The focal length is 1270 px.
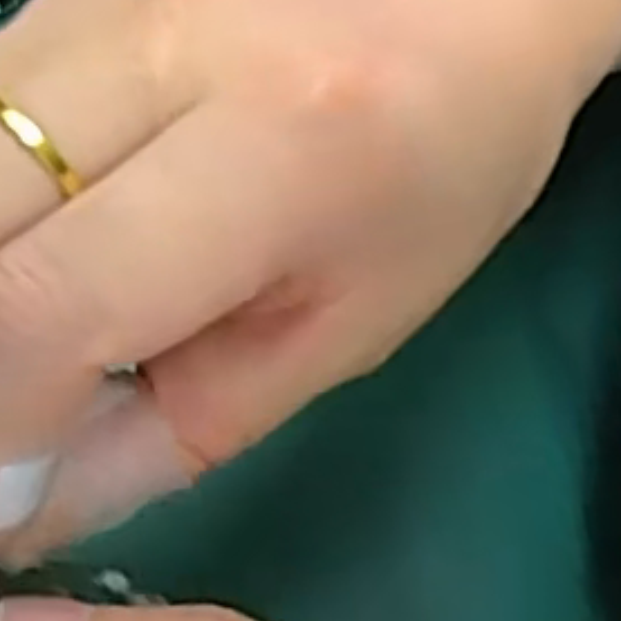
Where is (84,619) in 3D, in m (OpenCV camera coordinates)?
(-0.028, 0.038, 0.155)

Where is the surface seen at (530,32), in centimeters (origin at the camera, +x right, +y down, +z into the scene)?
(3.2, -4.2, 19.4)

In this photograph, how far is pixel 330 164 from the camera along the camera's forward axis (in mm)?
144

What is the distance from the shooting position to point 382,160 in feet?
0.489

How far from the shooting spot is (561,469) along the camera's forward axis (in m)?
0.307

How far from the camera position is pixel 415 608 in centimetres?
29.5

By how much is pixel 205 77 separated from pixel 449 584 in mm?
182

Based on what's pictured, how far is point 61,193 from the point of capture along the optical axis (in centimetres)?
14.2

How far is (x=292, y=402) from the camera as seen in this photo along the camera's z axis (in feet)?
0.585

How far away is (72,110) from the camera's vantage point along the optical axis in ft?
0.466

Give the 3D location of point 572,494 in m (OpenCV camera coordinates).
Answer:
(0.059, 0.042, 0.305)

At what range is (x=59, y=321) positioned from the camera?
13.4 centimetres

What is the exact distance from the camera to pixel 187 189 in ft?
0.454
